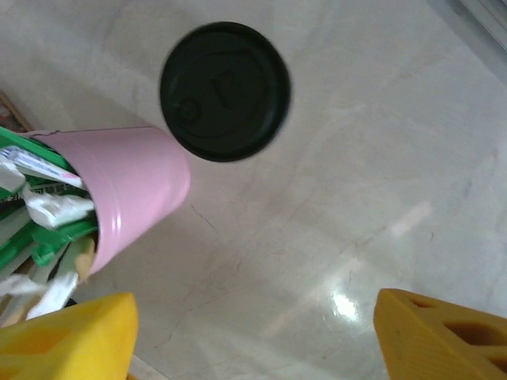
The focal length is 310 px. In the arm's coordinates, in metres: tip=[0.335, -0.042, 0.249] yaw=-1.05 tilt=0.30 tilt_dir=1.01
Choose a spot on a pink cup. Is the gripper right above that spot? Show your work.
Pink cup: pixel (132, 169)
Where the gripper would land: (285, 180)
Gap right in the picture ~ -0.110 m
Gap up in the picture ~ 0.025 m
Picture right, in the arm's axes = (cos(yaw), sin(yaw)) = (cos(-1.05), sin(-1.05)) = (0.498, -0.867)
Picture up, in the arm's axes = (-sin(yaw), cos(yaw)) = (0.867, 0.498)
Move = gap right * picture right + gap up * picture up = -0.110 * (0.498, -0.867) + 0.025 * (0.867, 0.498) = (-0.033, 0.108) m
New position = tip + move = (0.335, -0.042) + (-0.033, 0.108) = (0.302, 0.066) m
Length of the move = sqrt((-0.033)**2 + 0.108**2) = 0.113 m
Lined up (within 0.02 m)? 0.113 >= 0.02, so no
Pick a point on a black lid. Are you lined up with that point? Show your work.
Black lid: pixel (226, 81)
Where the gripper would land: (285, 180)
Gap right in the picture ~ -0.032 m
Gap up in the picture ~ 0.082 m
Picture right, in the arm's axes = (cos(yaw), sin(yaw)) = (cos(-1.05), sin(-1.05)) = (0.498, -0.867)
Picture up, in the arm's axes = (-sin(yaw), cos(yaw)) = (0.867, 0.498)
Move = gap right * picture right + gap up * picture up = -0.032 * (0.498, -0.867) + 0.082 * (0.867, 0.498) = (0.055, 0.069) m
New position = tip + move = (0.335, -0.042) + (0.055, 0.069) = (0.390, 0.027) m
Length of the move = sqrt(0.055**2 + 0.069**2) = 0.088 m
Lined up (within 0.02 m)? 0.088 >= 0.02, so no
